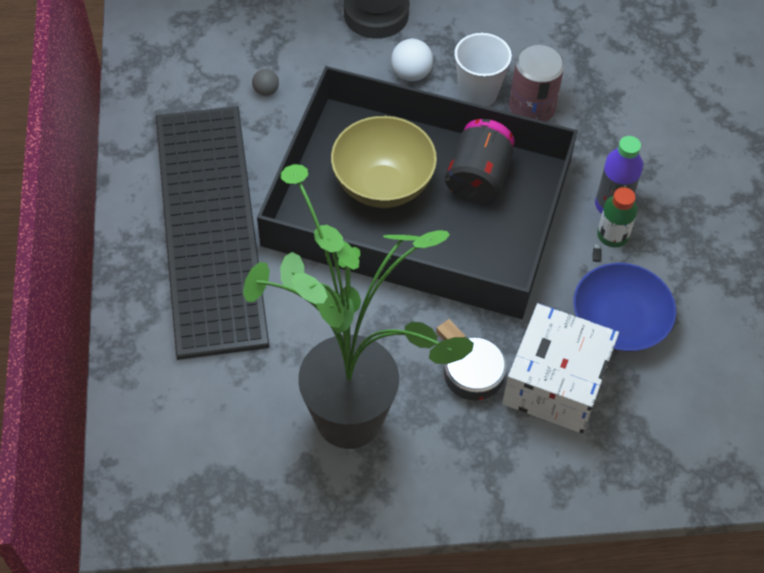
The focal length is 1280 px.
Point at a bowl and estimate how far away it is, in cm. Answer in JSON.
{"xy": [383, 160], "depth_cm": 196.2}
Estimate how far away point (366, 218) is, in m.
1.912
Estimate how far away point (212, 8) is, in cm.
213.5
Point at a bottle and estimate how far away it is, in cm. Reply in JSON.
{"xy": [620, 170], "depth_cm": 183.3}
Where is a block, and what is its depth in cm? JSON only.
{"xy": [448, 330], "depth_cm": 179.8}
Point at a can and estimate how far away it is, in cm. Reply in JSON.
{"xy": [537, 82], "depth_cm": 192.6}
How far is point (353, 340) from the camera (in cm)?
156.3
